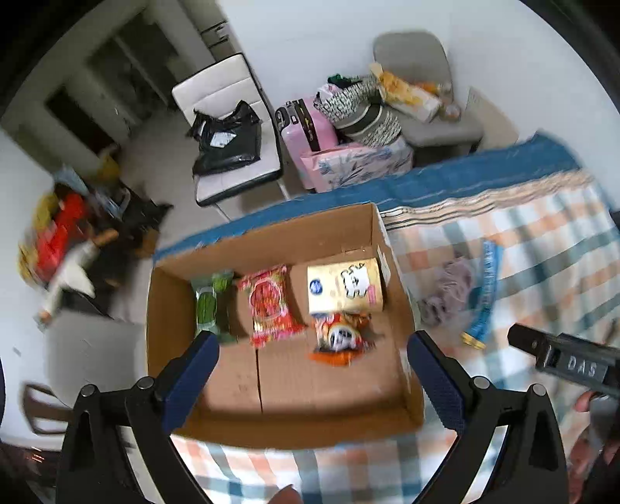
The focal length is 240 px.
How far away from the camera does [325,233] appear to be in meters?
0.318

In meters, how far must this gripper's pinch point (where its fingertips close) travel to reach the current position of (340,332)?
0.150

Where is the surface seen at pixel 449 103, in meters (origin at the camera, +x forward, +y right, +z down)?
(0.778, 0.631, -0.745)

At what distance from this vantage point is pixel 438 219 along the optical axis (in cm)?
34.8

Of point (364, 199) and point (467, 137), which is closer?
point (364, 199)

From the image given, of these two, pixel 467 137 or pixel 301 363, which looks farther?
pixel 467 137

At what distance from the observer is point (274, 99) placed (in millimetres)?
1012

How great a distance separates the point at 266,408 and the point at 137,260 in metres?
1.945

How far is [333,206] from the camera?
0.413 meters

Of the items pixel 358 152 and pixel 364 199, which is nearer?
pixel 364 199

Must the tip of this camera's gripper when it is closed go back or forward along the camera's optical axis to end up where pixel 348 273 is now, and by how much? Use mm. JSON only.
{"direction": "forward", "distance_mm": 172}

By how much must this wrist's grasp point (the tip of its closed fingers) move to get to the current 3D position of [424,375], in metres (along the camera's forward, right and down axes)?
(-0.042, 0.049, 0.014)

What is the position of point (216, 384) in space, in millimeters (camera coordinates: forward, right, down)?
(331, -159, 198)

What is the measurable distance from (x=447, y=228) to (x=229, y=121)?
110.1cm

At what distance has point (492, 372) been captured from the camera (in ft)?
0.797

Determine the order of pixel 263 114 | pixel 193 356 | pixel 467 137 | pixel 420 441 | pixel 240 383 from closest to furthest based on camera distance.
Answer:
pixel 193 356 < pixel 420 441 < pixel 240 383 < pixel 467 137 < pixel 263 114

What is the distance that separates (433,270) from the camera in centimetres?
32.3

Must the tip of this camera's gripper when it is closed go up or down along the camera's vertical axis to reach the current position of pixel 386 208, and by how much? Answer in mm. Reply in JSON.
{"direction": "up", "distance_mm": 128}

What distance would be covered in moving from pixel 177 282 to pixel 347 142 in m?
0.939

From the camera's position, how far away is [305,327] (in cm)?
34.0

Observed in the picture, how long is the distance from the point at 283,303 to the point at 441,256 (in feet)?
0.818

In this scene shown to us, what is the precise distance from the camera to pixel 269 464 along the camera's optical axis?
0.259 meters

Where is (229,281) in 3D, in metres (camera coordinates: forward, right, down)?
(0.368, -0.136, 0.029)

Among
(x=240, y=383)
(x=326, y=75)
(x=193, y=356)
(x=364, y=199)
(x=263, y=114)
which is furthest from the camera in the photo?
(x=263, y=114)

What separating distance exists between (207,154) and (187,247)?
29.07 inches

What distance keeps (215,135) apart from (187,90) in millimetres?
304

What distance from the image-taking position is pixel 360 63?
2.709 feet
